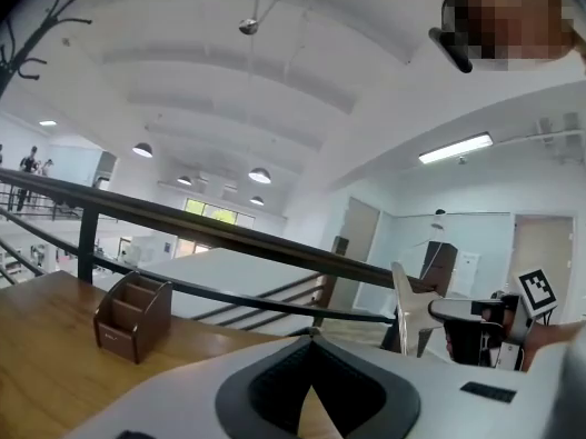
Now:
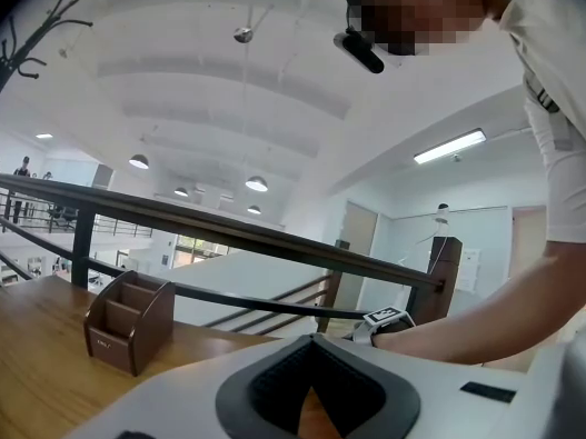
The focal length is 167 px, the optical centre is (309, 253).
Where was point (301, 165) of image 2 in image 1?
[306, 158]
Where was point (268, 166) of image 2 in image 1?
[272, 157]
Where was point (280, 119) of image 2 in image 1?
[286, 111]
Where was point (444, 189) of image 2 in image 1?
[447, 191]
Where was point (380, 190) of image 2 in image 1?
[384, 187]
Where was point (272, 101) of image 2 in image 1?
[278, 93]
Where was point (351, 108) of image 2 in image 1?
[358, 103]
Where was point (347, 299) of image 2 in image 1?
[344, 296]
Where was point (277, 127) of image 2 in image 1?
[282, 119]
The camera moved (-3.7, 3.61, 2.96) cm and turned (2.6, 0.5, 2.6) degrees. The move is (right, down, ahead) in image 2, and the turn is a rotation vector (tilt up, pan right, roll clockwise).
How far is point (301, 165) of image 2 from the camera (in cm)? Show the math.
Same point in image 1: (306, 158)
Lens distortion: too large to triangulate
Estimated depth: about 471.2 cm
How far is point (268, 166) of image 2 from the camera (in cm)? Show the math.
Same point in image 1: (272, 157)
Lens distortion: too large to triangulate
Estimated depth: about 501.3 cm
